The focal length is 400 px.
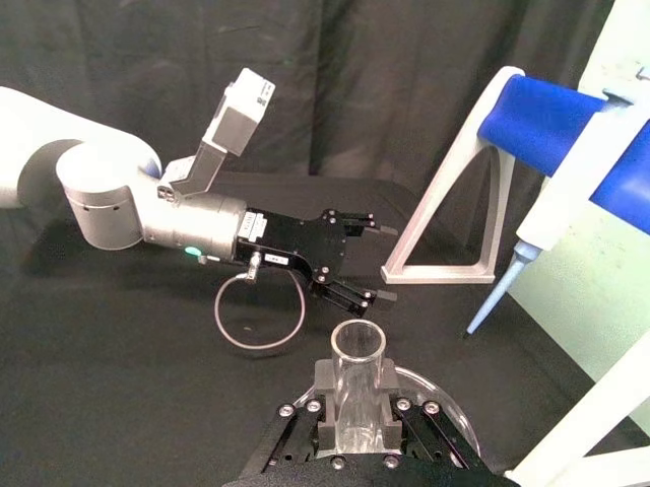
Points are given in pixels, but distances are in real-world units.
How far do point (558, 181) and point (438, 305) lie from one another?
0.250 meters

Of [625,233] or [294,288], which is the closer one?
[294,288]

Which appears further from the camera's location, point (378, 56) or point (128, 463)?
point (378, 56)

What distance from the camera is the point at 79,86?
655 millimetres

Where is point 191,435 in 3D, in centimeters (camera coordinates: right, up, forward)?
(-10.4, -15.1, 31.2)

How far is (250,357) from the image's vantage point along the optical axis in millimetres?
387

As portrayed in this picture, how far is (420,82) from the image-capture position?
75.4 centimetres

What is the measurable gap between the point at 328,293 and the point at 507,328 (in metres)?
0.266

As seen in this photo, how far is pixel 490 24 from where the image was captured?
2.327ft

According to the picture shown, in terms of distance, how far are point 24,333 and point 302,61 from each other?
559 millimetres

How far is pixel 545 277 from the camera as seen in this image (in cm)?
85.1

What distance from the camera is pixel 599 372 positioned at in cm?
73.8

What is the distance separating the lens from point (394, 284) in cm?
53.2

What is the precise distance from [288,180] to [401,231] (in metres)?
0.250

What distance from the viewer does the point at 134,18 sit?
614mm

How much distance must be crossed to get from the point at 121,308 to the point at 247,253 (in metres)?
0.166

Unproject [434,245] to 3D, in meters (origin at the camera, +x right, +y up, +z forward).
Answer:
(0.176, -0.001, 0.641)

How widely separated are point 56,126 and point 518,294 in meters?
0.929

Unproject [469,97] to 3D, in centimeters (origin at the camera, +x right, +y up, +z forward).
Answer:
(28.3, 28.6, 77.5)

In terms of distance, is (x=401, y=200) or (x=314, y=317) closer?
(x=314, y=317)

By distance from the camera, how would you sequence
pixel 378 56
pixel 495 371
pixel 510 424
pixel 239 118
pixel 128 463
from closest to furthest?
pixel 239 118 < pixel 128 463 < pixel 510 424 < pixel 495 371 < pixel 378 56

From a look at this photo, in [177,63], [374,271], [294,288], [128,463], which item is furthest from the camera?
[177,63]

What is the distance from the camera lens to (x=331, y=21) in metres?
0.680
